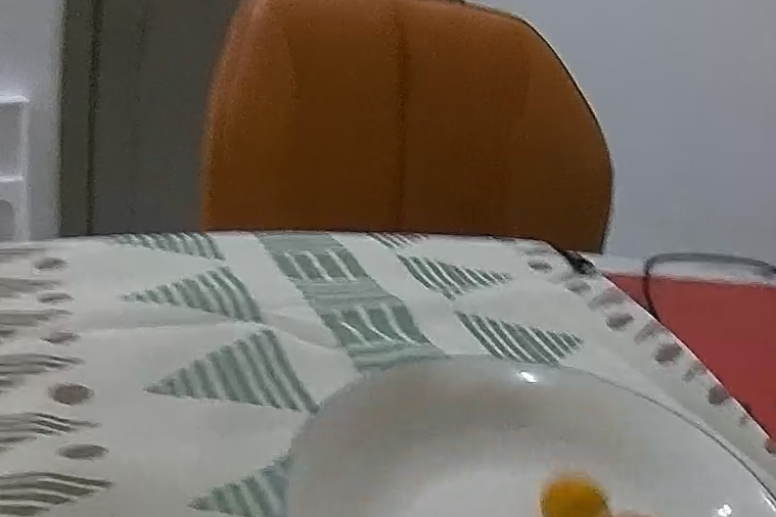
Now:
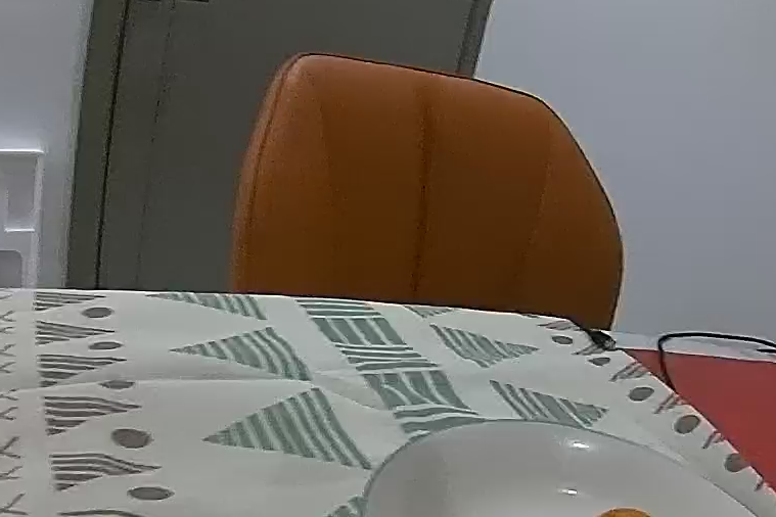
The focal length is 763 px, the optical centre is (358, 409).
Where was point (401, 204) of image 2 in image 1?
[377, 132]
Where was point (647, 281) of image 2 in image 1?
[645, 201]
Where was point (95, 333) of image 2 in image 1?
[44, 286]
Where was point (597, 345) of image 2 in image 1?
[575, 271]
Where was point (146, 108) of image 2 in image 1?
[128, 49]
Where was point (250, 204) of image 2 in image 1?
[216, 141]
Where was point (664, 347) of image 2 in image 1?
[650, 270]
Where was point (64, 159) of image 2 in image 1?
[49, 106]
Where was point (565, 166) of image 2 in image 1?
[549, 85]
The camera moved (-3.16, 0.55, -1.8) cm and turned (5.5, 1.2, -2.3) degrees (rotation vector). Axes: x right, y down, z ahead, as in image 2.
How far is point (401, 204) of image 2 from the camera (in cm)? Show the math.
Same point in image 1: (377, 132)
Lens distortion: too large to triangulate
Depth by eye ≈ 78.5 cm
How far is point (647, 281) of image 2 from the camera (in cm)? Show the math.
Same point in image 1: (645, 201)
Lens distortion: too large to triangulate
Depth by eye ≈ 121.8 cm
